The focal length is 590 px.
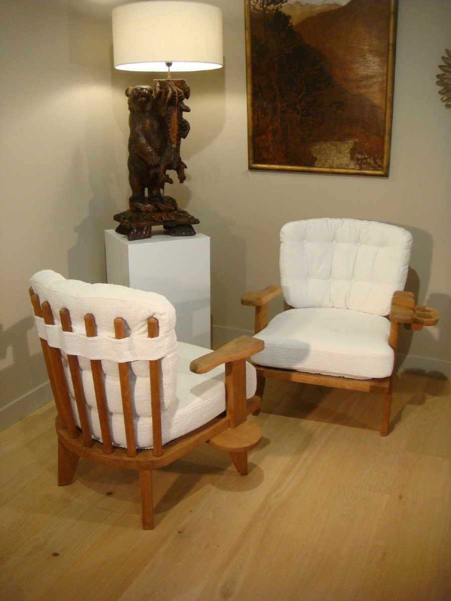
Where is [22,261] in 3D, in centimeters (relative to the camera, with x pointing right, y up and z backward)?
(-96, 19, -280)

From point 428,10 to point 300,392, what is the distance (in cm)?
201

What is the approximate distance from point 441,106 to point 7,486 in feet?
8.73

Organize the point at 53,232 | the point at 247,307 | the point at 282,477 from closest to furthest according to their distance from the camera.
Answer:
the point at 282,477, the point at 53,232, the point at 247,307

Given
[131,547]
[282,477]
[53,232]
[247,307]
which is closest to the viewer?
[131,547]

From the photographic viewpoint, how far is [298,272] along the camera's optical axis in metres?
3.09

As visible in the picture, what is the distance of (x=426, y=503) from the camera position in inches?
88.5

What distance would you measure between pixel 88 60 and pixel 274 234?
140cm

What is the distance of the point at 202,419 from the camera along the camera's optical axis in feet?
7.00

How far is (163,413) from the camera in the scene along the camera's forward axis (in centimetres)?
199

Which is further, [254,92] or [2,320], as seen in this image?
[254,92]

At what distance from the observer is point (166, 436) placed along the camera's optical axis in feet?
6.68

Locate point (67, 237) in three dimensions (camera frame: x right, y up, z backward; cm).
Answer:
(-83, 33, -307)

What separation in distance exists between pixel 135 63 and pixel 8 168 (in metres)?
0.79

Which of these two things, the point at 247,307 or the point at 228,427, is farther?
the point at 247,307

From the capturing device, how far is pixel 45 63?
2.80 m

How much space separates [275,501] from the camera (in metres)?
2.25

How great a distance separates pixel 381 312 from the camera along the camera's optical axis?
297cm

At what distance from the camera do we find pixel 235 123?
3.44 metres

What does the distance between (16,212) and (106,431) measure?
125 centimetres

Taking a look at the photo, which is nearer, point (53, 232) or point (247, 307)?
point (53, 232)

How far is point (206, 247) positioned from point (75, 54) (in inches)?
46.5

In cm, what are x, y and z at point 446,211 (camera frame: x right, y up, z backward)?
(115, 47, -307)
